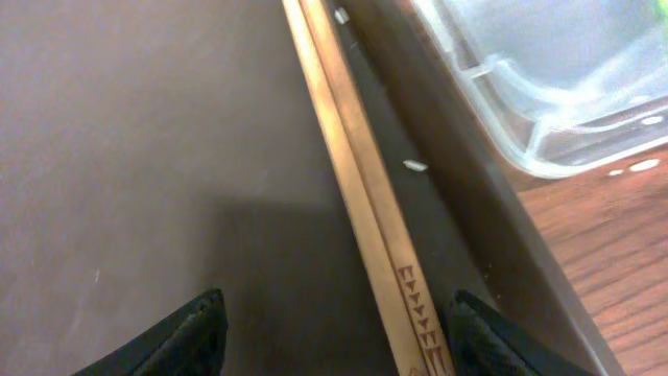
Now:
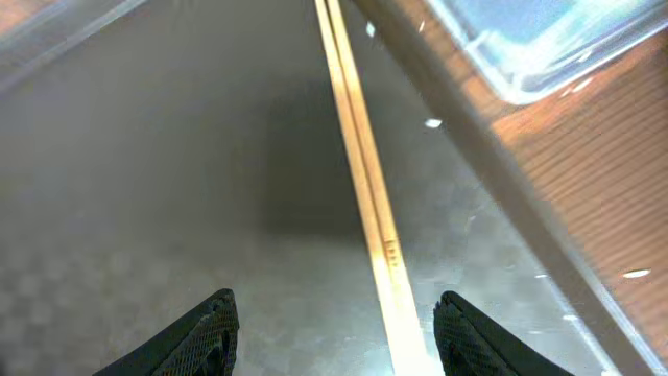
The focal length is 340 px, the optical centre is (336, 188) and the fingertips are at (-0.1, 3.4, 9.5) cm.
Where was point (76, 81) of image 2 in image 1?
out of view
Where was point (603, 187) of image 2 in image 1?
out of view
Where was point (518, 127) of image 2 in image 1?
[537, 212]
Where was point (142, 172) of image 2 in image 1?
out of view
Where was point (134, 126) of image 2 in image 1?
out of view
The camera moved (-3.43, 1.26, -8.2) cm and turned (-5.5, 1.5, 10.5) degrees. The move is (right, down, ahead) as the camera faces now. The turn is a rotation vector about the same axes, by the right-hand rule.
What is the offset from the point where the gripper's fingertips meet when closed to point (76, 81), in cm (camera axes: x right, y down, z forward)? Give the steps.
Match in image 1: out of view, so can't triangulate
Estimated depth ≈ 20.6 cm
Right of the camera ≈ -16.0 cm
Down from the camera ≈ -6.6 cm
From the fingertips = (right, down, depth) - fingertips = (-16.0, -6.6, 20.6) - (-0.1, 3.4, 9.5) = (-15.9, -10.0, 11.1) cm
If I closed now, would that point be between the fingertips? no
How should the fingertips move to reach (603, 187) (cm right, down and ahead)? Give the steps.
Match in image 1: out of view, so can't triangulate
Estimated depth ≈ 17.2 cm
Right of the camera ≈ 13.7 cm
Down from the camera ≈ -0.1 cm
From the fingertips = (right, down, depth) - fingertips = (13.7, -0.1, 17.2) - (-0.1, 3.4, 9.5) = (13.8, -3.5, 7.7) cm
If I closed now, would that point be between the fingertips? no
